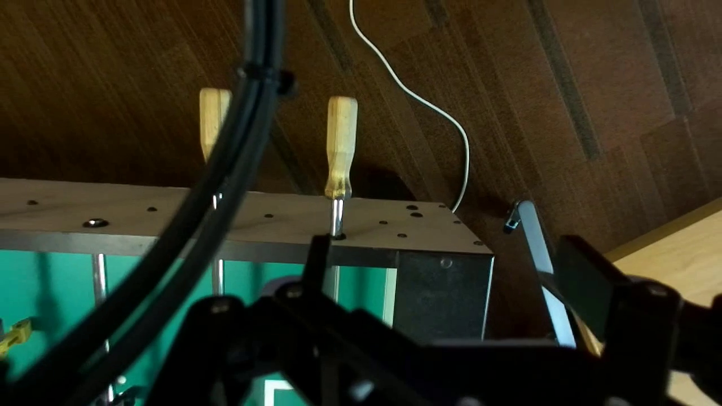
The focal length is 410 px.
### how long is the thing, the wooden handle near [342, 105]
about 12.3 cm

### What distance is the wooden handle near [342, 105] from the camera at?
about 48.4 cm

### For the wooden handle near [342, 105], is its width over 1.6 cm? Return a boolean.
true

